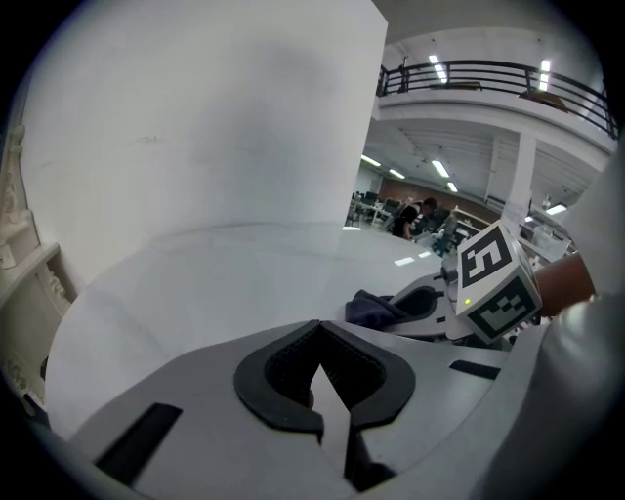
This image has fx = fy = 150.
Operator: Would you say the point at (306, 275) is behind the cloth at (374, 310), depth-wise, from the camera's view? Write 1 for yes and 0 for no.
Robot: 1
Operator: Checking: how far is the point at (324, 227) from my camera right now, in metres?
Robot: Approx. 0.632 metres.
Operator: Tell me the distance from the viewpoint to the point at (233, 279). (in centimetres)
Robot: Approx. 24.4 centimetres.
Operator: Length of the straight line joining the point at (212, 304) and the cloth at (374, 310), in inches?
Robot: Approx. 9.2 inches.
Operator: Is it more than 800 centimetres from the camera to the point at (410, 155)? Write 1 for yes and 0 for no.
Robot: 0
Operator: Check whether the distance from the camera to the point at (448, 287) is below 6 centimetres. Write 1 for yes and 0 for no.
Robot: 0
